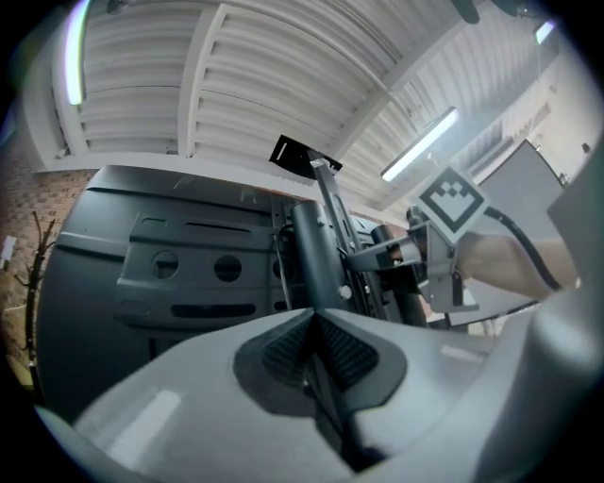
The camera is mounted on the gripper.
Query: camera to the stand post @ 316,265 distance pls
In m, please.
Result: Its depth is about 0.154 m.
Query: camera to the spot at 382,294 distance pls
In m, please.
Result: Its depth is about 0.253 m.
Query: camera to the spot at 176,220 distance pls
In m, please.
Result: Its depth is about 0.128 m.
Query: camera to the spot at 304,124 distance pls
In m, please.
Result: Its depth is about 1.190 m.
Query: camera to the spot at 227,139 distance pls
In m, please.
Result: Its depth is about 1.130 m.
Query: camera to the spot at 388,158 distance pls
In m, please.
Result: Its depth is about 1.740 m.
Query: The spot at 180,186 or the spot at 182,310, farther from camera?
Result: The spot at 180,186 sits farther back.
